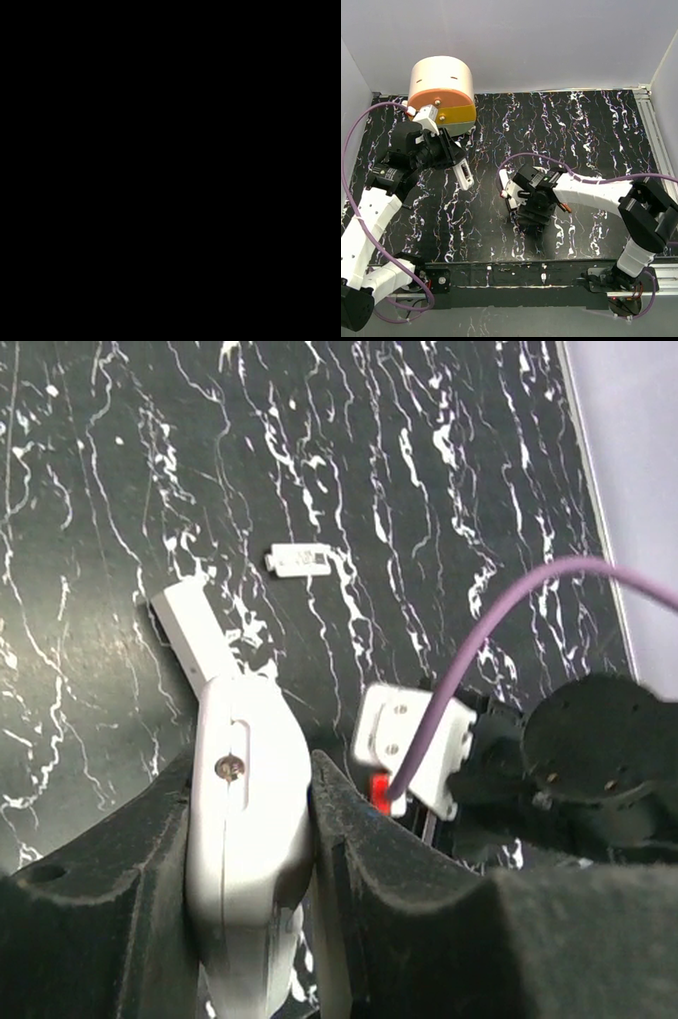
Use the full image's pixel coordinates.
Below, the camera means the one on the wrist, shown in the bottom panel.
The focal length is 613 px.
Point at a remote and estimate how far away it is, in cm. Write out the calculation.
Position in the image: (247, 815)
Edge pixels: (189, 803), (308, 789)
Apparent span = √((308 − 189)² + (803 − 789)²) = 120 px
Actual span ≈ 2.1 cm
Distance from the camera = focal length × actual span / apparent span = 613 × 2.1 / 120 = 10.7 cm
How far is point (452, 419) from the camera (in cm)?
58.4
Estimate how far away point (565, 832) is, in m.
0.305
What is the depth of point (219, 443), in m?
0.440
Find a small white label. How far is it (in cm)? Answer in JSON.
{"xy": [301, 558], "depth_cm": 46.3}
